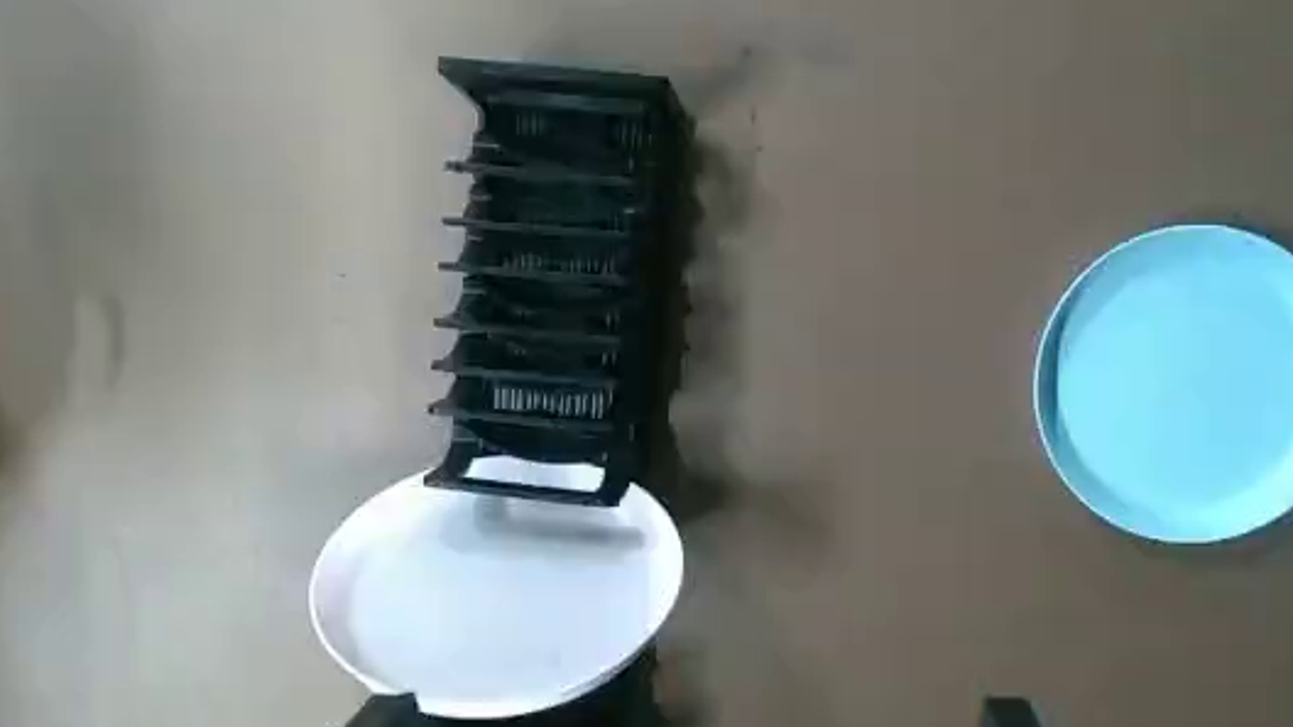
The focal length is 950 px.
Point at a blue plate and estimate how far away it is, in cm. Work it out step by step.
Pixel: (1193, 383)
Edge pixels: (1196, 223), (1196, 544)
Span in pixels = 544 - 223 = 321 px
True span ≈ 18.8 cm
Distance from the camera = focal length * true span / span in pixels = 950 * 18.8 / 321 = 55.6 cm
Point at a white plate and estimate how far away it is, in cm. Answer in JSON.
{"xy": [498, 596], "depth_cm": 49.7}
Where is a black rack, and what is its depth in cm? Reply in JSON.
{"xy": [559, 250], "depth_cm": 53.1}
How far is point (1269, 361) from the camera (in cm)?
55.7
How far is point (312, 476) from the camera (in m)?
0.578
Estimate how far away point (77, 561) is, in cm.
58.5
